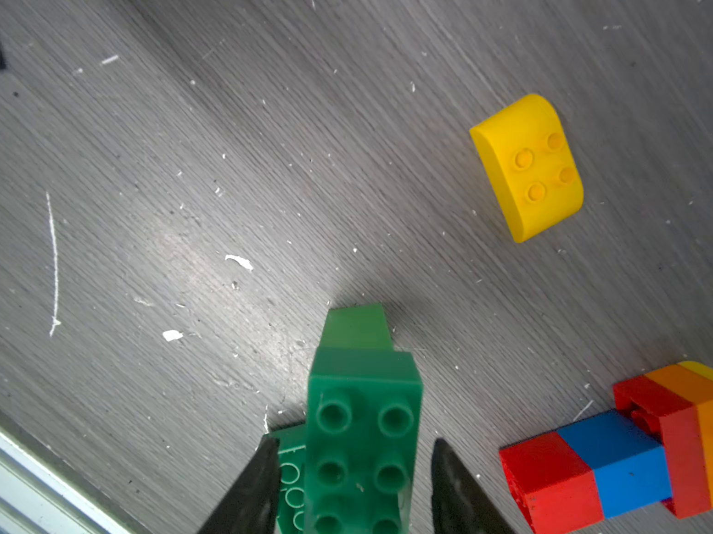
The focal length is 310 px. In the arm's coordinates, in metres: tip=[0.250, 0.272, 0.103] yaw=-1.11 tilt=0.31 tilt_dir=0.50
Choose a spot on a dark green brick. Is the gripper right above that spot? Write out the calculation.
Dark green brick: at (364, 429)
Where the gripper would land: (363, 453)
Offset right in the image ≈ 0.000 m
Offset up in the image ≈ 0.016 m
Image right, in the arm's axes = (cos(yaw), sin(yaw)) = (cos(-1.11), sin(-1.11)) = (0.445, -0.896)
Image up, in the arm's axes = (-sin(yaw), cos(yaw)) = (0.896, 0.445)
Move = offset right × image right + offset up × image up = 0.000 × (0.445, -0.896) + 0.016 × (0.896, 0.445) = (0.014, 0.007) m
Goal = tip + move = (0.250, 0.272) + (0.014, 0.007) = (0.264, 0.279) m
Length of the move = √(0.014² + 0.007²) = 0.016 m
Lined up (within 0.02 m)? 0.016 < 0.02, so yes
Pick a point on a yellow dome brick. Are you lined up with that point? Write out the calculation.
Yellow dome brick: at (526, 166)
Where the gripper would land: (363, 453)
Offset right in the image ≈ 0.074 m
Offset up in the image ≈ 0.091 m
Image right, in the arm's axes = (cos(yaw), sin(yaw)) = (cos(-1.11), sin(-1.11)) = (0.445, -0.896)
Image up, in the arm's axes = (-sin(yaw), cos(yaw)) = (0.896, 0.445)
Move = offset right × image right + offset up × image up = 0.074 × (0.445, -0.896) + 0.091 × (0.896, 0.445) = (0.114, -0.026) m
Goal = tip + move = (0.250, 0.272) + (0.114, -0.026) = (0.364, 0.246) m
Length of the move = √(0.114² + (-0.026)²) = 0.117 m
Lined up (within 0.02 m)? 0.117 ≥ 0.02, so no
